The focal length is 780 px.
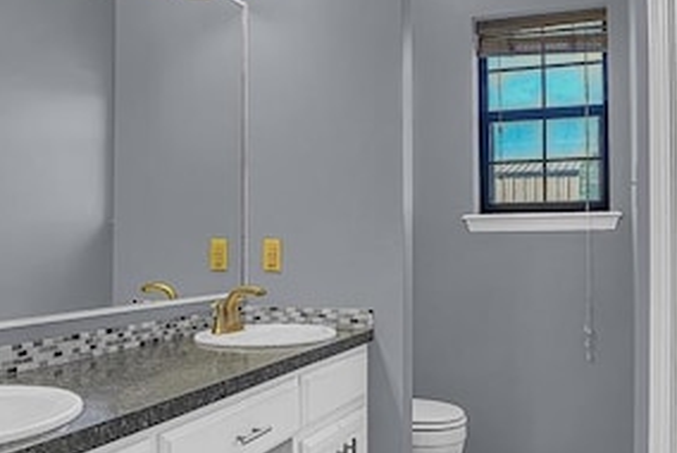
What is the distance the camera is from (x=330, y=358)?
94.6 inches

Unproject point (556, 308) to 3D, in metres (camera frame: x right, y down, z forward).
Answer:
(0.96, 0.37, 3.51)

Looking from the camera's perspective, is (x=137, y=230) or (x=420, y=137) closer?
(x=137, y=230)

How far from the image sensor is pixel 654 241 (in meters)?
2.01

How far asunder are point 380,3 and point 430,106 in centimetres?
96

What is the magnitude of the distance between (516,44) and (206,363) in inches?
93.1

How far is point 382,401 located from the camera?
111 inches

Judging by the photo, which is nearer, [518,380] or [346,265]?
[346,265]

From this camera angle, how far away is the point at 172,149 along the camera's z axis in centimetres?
261

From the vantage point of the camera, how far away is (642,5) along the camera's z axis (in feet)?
6.87

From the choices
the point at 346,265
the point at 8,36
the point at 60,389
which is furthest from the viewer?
the point at 346,265

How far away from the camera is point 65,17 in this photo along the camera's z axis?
2060 millimetres

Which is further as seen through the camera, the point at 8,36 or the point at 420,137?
the point at 420,137

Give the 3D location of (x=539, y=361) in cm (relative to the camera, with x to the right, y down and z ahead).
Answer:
(90, 61, 354)

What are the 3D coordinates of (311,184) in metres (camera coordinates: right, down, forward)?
(-0.11, -0.15, 2.89)

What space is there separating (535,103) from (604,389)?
1313mm

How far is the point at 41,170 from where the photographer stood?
1.97 m

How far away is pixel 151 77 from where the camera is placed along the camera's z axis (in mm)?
2481

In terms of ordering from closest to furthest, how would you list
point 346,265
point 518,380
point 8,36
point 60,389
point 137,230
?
1. point 60,389
2. point 8,36
3. point 137,230
4. point 346,265
5. point 518,380

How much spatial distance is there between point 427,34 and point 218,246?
5.26ft

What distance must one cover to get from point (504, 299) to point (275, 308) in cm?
120

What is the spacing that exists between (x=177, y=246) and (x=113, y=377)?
2.81ft

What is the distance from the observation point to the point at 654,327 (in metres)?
2.01
